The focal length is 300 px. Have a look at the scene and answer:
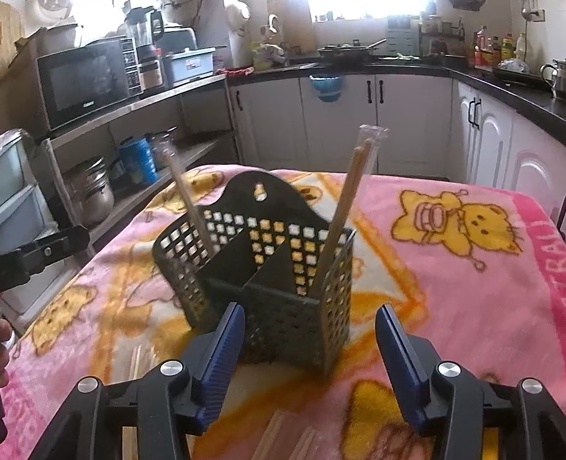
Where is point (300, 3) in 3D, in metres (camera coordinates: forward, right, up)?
(1.636, 0.082, 1.583)

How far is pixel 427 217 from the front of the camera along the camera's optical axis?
1.413 feet

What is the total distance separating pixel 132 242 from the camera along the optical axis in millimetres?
501

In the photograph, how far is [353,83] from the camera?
1.396 meters

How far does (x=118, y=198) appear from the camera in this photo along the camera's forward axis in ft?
3.546

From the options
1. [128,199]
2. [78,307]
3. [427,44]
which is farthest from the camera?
[427,44]

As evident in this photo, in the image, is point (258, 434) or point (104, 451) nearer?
point (104, 451)

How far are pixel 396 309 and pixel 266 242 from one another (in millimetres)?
158

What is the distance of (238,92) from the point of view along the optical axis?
5.326 feet

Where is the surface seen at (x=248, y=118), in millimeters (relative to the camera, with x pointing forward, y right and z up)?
(1699, -217, 669)

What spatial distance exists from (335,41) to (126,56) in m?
1.425

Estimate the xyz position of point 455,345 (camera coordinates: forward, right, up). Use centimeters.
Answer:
(24.4, 16.9, -11.4)

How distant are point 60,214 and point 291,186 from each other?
95.9 cm

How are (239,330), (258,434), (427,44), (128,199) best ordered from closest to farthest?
(239,330), (258,434), (128,199), (427,44)

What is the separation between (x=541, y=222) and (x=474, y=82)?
2.478ft

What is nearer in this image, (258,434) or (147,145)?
(258,434)

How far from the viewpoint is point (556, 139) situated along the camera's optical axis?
369 mm

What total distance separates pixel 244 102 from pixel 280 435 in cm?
173.1

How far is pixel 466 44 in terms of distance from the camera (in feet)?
4.448

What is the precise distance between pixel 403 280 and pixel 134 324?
0.342m

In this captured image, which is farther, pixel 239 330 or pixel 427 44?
pixel 427 44

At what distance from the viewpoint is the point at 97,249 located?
0.938m

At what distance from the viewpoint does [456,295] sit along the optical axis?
0.969ft
